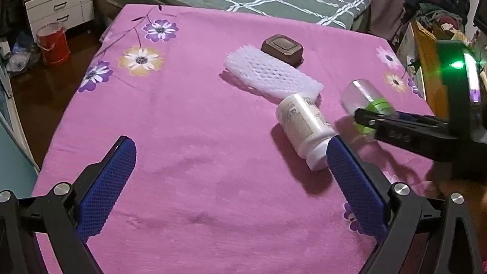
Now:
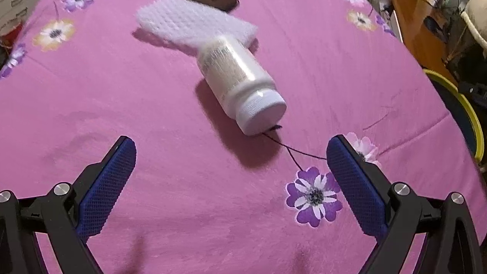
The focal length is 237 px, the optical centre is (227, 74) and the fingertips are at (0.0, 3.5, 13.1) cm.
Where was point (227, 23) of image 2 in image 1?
[301, 79]
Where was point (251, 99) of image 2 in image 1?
[320, 146]
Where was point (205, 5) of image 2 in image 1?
[279, 60]
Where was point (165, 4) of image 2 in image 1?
[247, 53]
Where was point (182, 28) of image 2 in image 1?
[265, 79]
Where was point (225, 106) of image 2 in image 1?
[299, 148]
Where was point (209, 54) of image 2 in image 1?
[292, 107]
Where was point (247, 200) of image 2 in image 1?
[319, 213]
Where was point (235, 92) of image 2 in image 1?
[310, 139]
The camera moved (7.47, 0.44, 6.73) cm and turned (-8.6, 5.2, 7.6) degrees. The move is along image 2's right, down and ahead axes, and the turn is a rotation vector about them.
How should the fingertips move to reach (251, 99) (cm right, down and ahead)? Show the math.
Same point in image 1: (320, 146)
Lens distortion: too large to triangulate
Estimated depth ≈ 17.6 cm
Right of the camera = (x - centre x) × depth / focal length = (251 - 227) × 17.6 / 237 = 1.8 cm
Down from the camera = (y - centre y) × depth / focal length = (99 - 74) × 17.6 / 237 = 1.9 cm
From the fingertips = (right, down, depth) - fingertips = (1.8, 1.9, 17.6) - (0.0, 3.5, 13.1) = (1.8, -1.6, 4.5) cm
Would the fingertips close on that exact spot? no
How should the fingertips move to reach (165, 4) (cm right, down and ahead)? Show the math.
Same point in image 1: (247, 53)
Lens distortion: too large to triangulate
Estimated depth ≈ 30.6 cm
Right of the camera ≈ -8.6 cm
Down from the camera ≈ -9.6 cm
From the fingertips = (right, down, depth) - fingertips = (-8.6, -9.6, 30.6) - (0.0, 3.5, 13.1) = (-8.6, -13.1, 17.5) cm
Would the fingertips close on that exact spot? no
